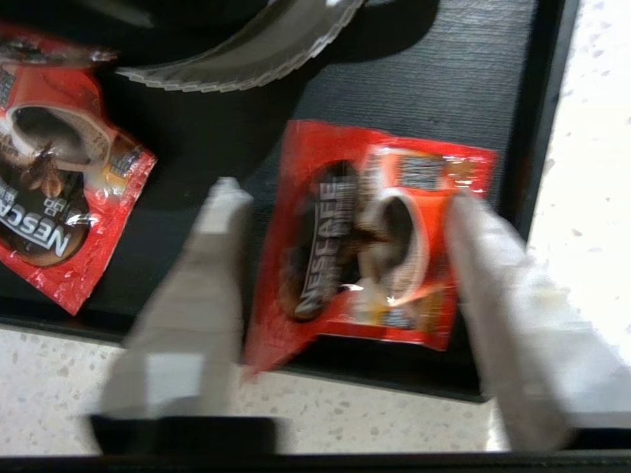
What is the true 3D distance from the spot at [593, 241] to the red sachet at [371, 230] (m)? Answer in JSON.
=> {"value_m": 0.064}
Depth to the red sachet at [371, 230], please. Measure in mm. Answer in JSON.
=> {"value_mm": 124}
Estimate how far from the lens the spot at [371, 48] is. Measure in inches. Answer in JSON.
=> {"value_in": 4.5}
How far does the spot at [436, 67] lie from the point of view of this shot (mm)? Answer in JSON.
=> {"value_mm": 114}
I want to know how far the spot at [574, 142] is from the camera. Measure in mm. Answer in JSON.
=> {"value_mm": 116}
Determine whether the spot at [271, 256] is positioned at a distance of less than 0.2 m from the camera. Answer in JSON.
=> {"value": true}
